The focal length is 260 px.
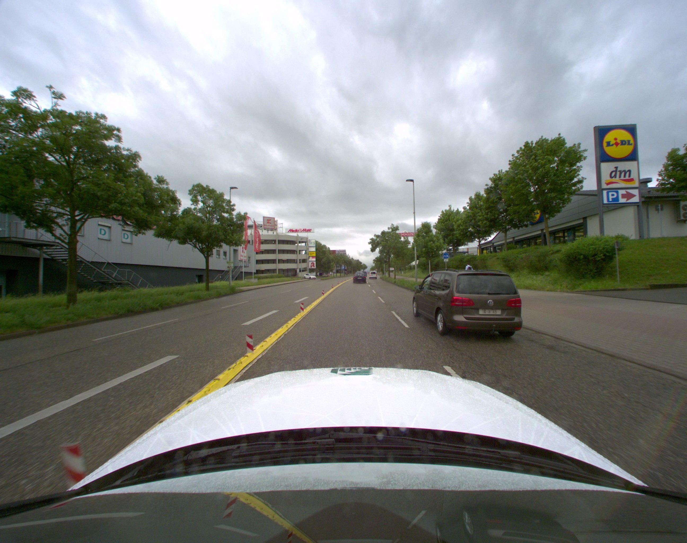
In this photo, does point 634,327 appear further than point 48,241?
No

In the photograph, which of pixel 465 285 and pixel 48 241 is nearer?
pixel 465 285

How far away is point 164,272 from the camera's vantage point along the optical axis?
115 feet

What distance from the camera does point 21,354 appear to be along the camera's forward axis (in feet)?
18.4

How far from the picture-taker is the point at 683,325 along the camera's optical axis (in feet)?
20.0

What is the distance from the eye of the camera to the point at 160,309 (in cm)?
1308

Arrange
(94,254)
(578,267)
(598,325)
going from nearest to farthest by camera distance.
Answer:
(598,325)
(578,267)
(94,254)

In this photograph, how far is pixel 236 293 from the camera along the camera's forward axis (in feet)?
78.5

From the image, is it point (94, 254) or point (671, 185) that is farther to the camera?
point (94, 254)

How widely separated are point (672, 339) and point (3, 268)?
3512 cm

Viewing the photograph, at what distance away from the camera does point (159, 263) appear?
33849mm

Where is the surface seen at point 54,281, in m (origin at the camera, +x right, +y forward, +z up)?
(-25.03, 21.93, -1.01)

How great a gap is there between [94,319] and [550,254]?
87.0ft

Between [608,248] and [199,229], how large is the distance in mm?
25894

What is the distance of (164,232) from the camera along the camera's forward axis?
19.1m

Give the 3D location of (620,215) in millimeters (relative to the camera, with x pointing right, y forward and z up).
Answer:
(24668, 23296, 4857)

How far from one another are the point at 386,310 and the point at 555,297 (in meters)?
8.35

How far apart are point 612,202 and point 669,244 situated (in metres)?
4.16

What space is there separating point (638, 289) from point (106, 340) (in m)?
21.6

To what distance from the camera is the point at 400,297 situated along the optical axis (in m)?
15.5

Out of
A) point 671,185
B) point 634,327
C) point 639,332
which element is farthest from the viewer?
point 671,185

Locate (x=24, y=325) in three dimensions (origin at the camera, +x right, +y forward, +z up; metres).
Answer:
(-10.24, 8.12, -1.73)

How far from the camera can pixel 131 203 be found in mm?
10352
